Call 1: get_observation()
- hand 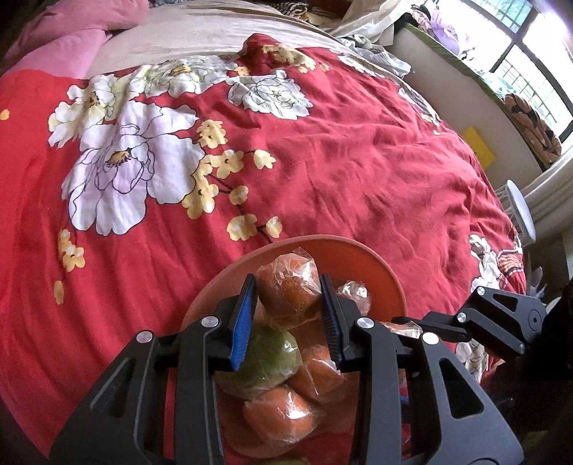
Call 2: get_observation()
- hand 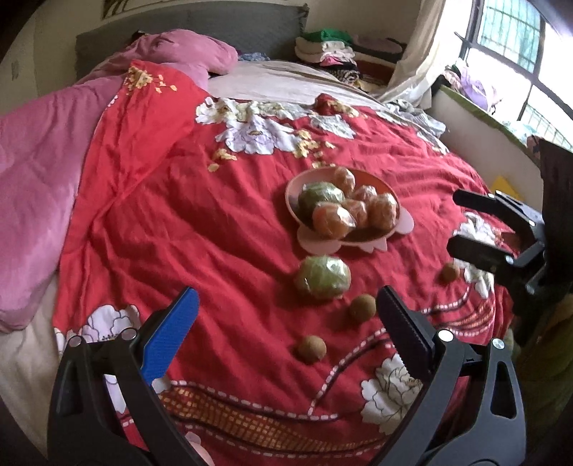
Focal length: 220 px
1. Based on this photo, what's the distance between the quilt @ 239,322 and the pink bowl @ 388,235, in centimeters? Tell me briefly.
About 18.6 centimetres, straight-line.
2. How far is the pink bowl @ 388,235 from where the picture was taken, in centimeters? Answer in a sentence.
The pink bowl @ 388,235 sits about 23.7 centimetres away.
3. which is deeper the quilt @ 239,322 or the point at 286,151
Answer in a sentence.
The point at 286,151 is further.
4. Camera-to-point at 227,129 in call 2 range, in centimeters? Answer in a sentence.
That's 37.4 centimetres.
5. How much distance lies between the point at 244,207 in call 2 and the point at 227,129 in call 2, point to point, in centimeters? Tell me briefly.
Estimated: 22.1 centimetres.
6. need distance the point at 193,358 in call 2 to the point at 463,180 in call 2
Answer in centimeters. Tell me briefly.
Best guess: 56.0 centimetres.
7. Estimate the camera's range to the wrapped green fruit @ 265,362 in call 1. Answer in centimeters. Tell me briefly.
Roughly 10.0 centimetres.
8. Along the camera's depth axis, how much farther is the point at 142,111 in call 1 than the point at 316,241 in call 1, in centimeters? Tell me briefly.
Looks like 3.2 centimetres.
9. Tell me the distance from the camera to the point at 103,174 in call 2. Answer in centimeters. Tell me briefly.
20.8 centimetres.
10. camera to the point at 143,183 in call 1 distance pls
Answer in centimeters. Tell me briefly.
About 14.5 centimetres.
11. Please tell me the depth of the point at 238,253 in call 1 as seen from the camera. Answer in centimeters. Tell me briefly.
Roughly 15.0 centimetres from the viewpoint.
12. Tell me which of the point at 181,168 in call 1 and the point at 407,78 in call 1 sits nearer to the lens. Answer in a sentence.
Pretty sure it's the point at 181,168 in call 1.
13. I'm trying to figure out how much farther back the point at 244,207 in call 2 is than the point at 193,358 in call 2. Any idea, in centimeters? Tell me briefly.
Around 10.5 centimetres, I think.
